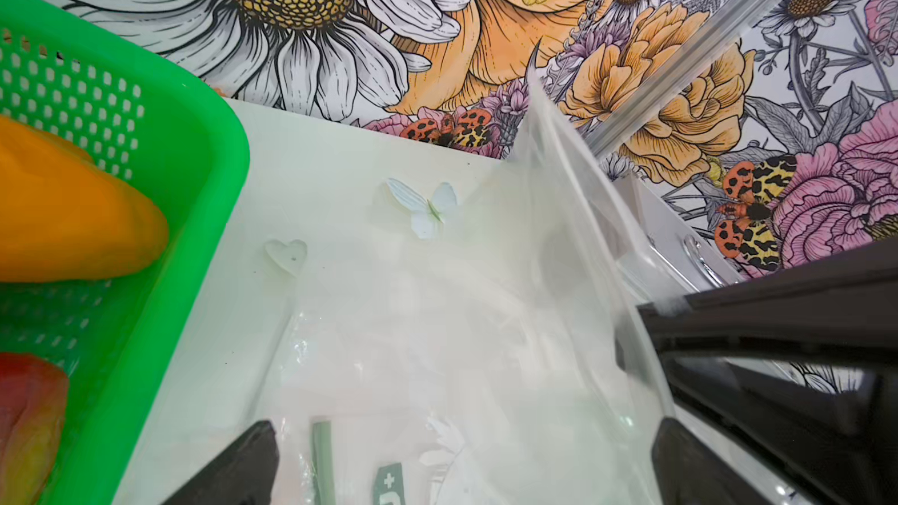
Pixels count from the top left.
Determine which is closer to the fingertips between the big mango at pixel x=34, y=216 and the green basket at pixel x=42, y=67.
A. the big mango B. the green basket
A
